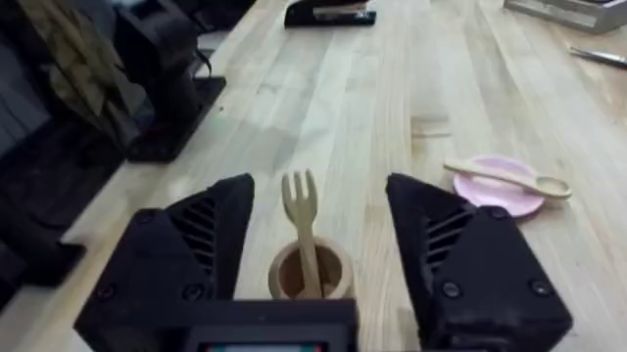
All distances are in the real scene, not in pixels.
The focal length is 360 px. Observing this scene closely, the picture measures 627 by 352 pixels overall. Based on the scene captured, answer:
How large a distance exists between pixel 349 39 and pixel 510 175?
0.418 meters

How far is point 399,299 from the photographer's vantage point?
0.279 m

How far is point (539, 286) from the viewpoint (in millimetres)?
118

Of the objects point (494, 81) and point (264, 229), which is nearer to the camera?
point (264, 229)

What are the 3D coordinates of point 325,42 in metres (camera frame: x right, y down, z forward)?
(0.014, -0.235, 0.654)

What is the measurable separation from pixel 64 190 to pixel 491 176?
1.796m

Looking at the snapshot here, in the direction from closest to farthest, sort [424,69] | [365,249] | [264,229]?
[365,249] → [264,229] → [424,69]

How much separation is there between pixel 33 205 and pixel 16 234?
61.31 inches

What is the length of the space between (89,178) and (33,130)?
402 millimetres

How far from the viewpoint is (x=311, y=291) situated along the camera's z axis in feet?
0.822

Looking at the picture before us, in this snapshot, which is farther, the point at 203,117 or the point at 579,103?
the point at 203,117

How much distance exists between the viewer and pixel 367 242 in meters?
0.322

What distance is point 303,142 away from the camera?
0.443m

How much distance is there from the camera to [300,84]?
1.807ft

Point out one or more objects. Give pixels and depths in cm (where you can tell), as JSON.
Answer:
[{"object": "fork", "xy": [302, 220], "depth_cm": 25.2}, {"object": "wooden spoon", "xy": [510, 178], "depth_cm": 33.3}, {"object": "wooden cup", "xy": [333, 280]}, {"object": "black stapler", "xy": [327, 12]}]

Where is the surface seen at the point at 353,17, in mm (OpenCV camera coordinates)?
(67, -295, 685)

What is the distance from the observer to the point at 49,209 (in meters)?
1.499

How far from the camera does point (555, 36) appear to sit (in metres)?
0.563
